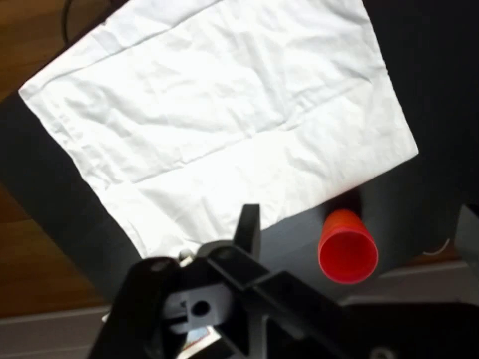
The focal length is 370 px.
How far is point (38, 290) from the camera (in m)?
1.22
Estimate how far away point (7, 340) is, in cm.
111.5
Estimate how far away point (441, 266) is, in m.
1.04
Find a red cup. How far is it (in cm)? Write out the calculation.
Pixel: (347, 250)
Edge pixels: (318, 246), (375, 246)
Apparent size = 375 - 318 = 57 px
True size ≈ 7.9 cm
Depth = focal length × true size / apparent size = 370 × 7.9 / 57 = 51.3 cm
